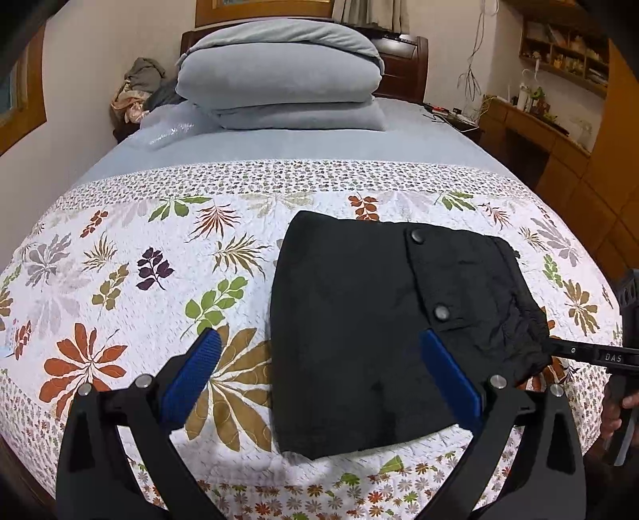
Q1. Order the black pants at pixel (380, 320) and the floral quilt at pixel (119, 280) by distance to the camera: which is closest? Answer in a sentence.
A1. The black pants is nearer.

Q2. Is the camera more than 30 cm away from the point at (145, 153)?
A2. yes

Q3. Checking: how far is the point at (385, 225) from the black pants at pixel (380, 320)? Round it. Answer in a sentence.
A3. I get 11 cm.

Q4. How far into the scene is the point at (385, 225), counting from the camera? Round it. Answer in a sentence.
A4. I'd estimate 26 cm.

